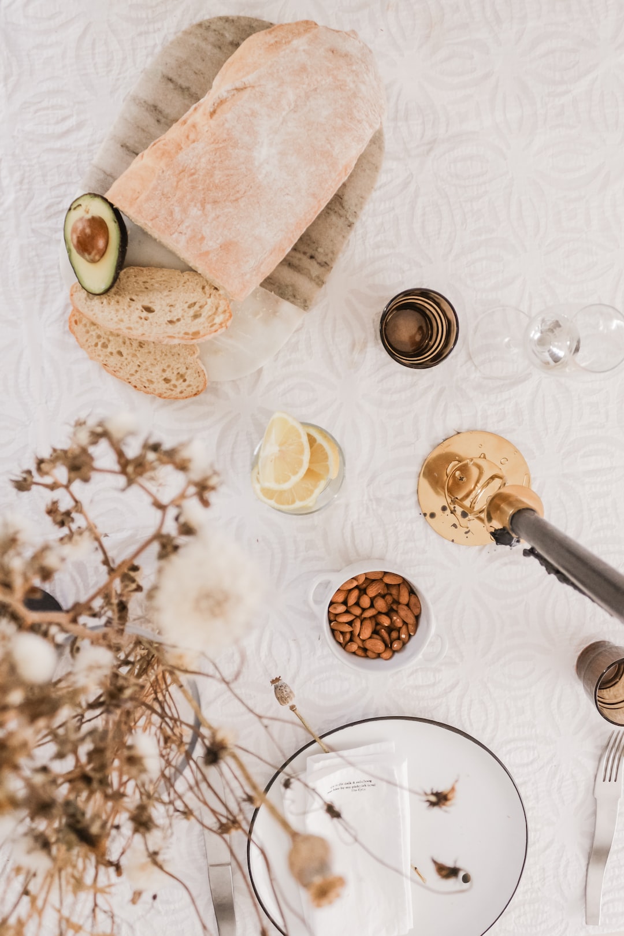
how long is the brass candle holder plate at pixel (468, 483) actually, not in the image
11.3 centimetres
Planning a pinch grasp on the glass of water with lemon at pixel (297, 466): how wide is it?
8.5 centimetres
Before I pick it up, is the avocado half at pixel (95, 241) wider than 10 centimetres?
no
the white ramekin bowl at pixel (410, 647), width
10.4 centimetres
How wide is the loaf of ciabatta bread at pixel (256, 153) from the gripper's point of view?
14.6 centimetres
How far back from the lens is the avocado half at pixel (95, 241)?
74.4 centimetres
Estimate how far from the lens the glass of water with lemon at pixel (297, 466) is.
73.7 centimetres
